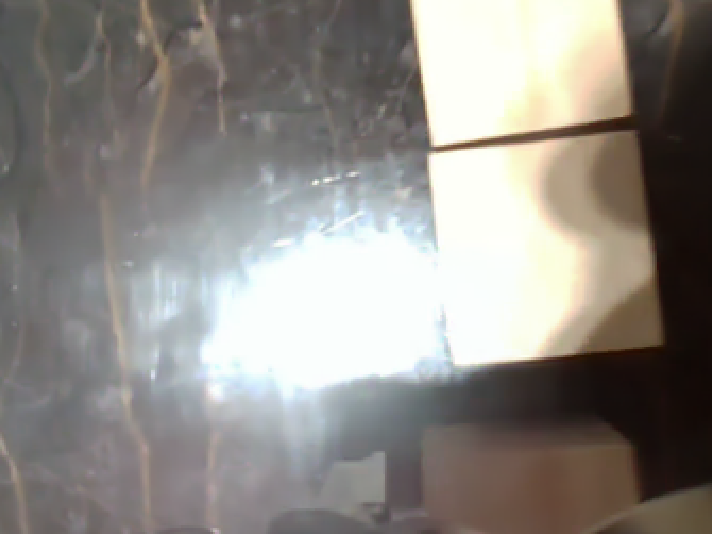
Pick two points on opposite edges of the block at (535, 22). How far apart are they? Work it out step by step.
Physical span: about 4.7 cm
Endpoints: (417, 42), (616, 9)
Span in pixels = sqrt((616 - 417)^2 + (42 - 9)^2) = 202 px
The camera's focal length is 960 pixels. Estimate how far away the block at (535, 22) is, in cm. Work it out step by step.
Distance = focal length * physical span / span in pixels = 960 * 4.7 / 202 = 22.3 cm
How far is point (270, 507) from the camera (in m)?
0.273
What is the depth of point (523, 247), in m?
0.223
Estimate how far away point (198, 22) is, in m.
0.279
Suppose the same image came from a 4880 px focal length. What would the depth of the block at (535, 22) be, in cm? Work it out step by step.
Distance = focal length * physical span / span in pixels = 4880 * 4.7 / 202 = 113.5 cm
